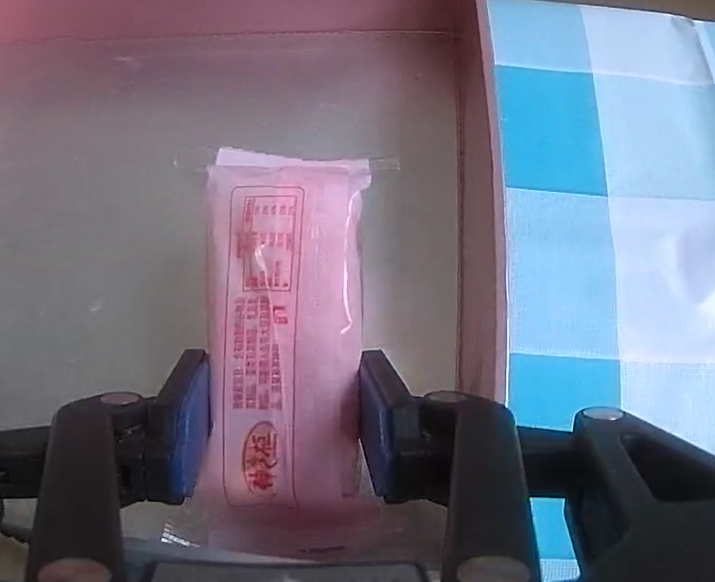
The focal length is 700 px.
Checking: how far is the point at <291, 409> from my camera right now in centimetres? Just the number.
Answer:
13.0
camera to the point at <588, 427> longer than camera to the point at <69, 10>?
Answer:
No.
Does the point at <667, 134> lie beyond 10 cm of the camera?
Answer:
Yes.
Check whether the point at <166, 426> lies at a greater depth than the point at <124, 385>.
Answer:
No.
